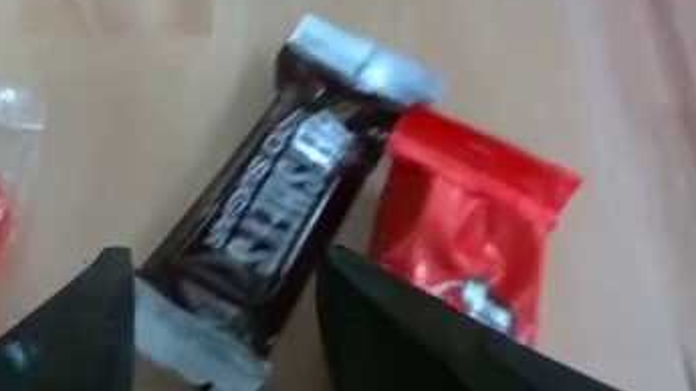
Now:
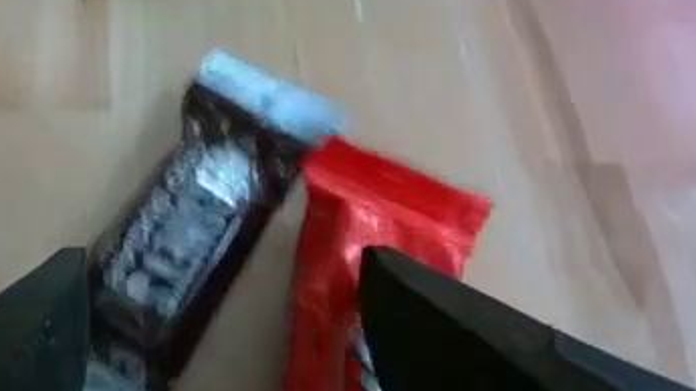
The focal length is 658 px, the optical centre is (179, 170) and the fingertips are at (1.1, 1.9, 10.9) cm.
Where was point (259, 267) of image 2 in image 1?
[352, 228]
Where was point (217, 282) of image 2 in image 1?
[316, 241]
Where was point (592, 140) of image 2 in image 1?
out of view
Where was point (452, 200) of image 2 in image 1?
[540, 173]
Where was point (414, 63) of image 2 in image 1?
[516, 8]
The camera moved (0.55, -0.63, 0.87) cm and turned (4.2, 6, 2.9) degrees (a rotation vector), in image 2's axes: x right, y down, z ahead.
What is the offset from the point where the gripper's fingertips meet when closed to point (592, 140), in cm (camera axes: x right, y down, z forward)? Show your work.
Match in image 1: out of view, so can't triangulate
Depth by eye ≈ 14.4 cm
Right of the camera = (x - centre x) · depth / focal length = (592 - 179) · 14.4 / 658 = 9.0 cm
Down from the camera = (y - centre y) · depth / focal length = (140 - 170) · 14.4 / 658 = -0.7 cm
Offset = (right, down, depth) - fingertips = (9.0, -0.7, 14.4) - (1.1, 1.9, 10.9) = (7.9, -2.6, 3.5) cm
Between the fingers? no
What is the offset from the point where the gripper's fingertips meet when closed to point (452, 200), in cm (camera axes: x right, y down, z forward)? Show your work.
Match in image 1: (540, 173)
Lens distortion: small
With the camera's turn undone = (540, 173) rotated by (-4.2, -6, -2.9) degrees = (456, 204)
Shift in x = 456 - 452 = 4 px, too small to triangulate
Depth by eye ≈ 11.3 cm
Right of the camera = (x - centre x) · depth / focal length = (452 - 179) · 11.3 / 658 = 4.7 cm
Down from the camera = (y - centre y) · depth / focal length = (200 - 170) · 11.3 / 658 = 0.5 cm
Offset = (right, down, depth) - fingertips = (4.7, 0.5, 11.3) - (1.1, 1.9, 10.9) = (3.6, -1.4, 0.4) cm
Between the fingers? maybe
